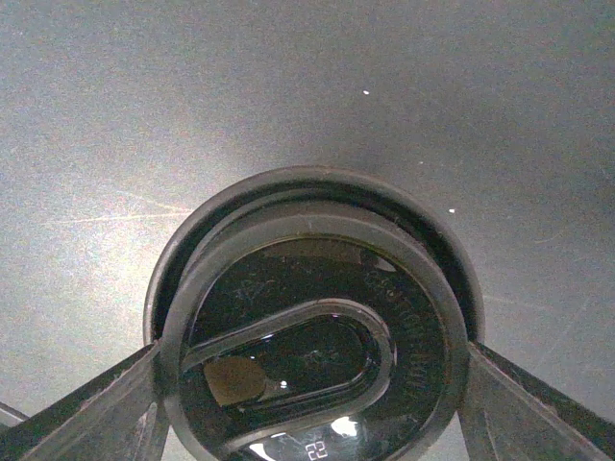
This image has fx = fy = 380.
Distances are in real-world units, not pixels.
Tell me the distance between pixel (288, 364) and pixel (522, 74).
193 mm.

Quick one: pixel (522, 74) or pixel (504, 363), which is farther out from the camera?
Pixel (522, 74).

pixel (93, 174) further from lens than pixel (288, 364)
Yes.

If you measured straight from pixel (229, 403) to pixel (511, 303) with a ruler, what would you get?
185 mm.

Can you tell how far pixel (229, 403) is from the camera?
92 mm.

